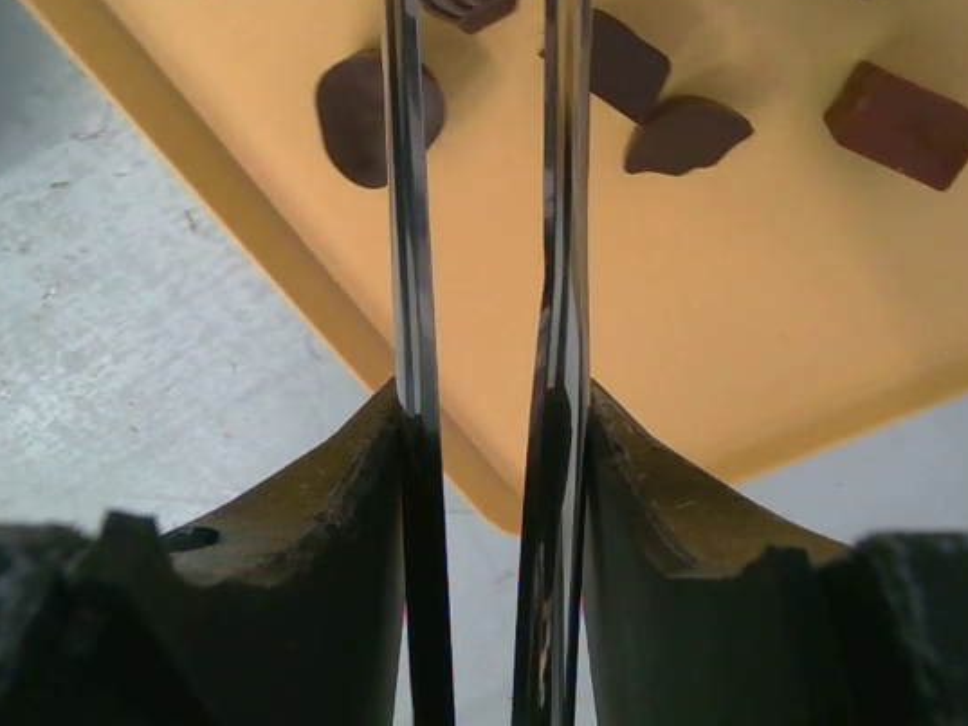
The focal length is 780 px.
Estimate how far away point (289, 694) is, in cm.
6.4
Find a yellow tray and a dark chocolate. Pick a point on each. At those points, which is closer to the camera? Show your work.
Yellow tray: at (822, 294), depth ≈ 23.9 cm
Dark chocolate: at (893, 121), depth ≈ 19.4 cm
Comparison: 19.4 < 23.9
Answer: dark chocolate
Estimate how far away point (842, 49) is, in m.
0.199
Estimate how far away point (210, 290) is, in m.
0.241
